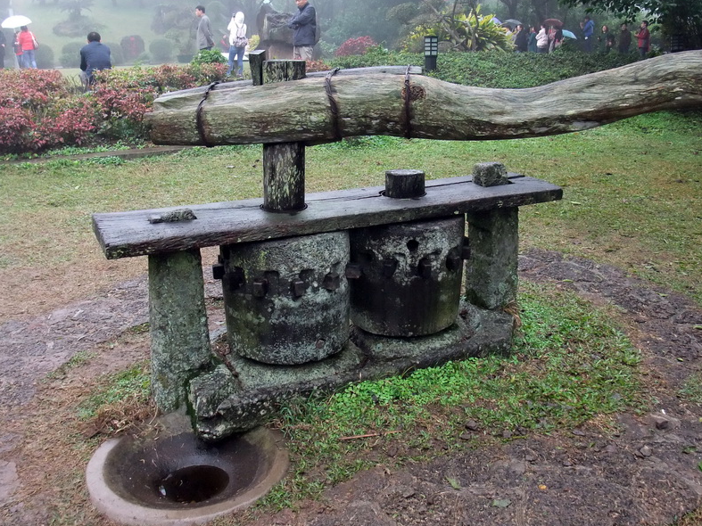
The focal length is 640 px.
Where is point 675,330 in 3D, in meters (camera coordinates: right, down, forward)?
(2.13, 0.44, 4.22)

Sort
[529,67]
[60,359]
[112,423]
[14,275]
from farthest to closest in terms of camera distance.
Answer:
[529,67], [14,275], [60,359], [112,423]

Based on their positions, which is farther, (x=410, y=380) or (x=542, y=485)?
(x=410, y=380)

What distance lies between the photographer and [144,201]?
7.43 meters

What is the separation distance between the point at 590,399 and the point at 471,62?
12631 millimetres

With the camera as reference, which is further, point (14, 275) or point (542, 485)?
point (14, 275)

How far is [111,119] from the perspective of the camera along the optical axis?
34.6ft

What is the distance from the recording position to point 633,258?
549 centimetres

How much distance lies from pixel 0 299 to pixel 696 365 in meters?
4.91

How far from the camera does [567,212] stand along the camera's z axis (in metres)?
6.75

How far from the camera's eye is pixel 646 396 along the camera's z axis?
347 cm

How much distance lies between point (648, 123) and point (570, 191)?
4.90 metres

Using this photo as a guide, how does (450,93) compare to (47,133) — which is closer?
(450,93)

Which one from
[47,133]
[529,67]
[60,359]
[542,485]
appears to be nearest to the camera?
[542,485]

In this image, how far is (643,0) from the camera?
34.7 feet

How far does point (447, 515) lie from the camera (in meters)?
2.68

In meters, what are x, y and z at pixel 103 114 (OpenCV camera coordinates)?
(-4.09, -2.45, 10.54)

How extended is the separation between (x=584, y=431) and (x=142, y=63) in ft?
97.7

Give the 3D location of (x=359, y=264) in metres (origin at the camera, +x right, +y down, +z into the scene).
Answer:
(0.05, 0.01, 3.59)

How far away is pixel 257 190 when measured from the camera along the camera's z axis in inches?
306

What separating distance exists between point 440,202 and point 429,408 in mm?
1104

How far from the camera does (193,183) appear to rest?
824 cm

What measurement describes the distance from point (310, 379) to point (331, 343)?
224mm
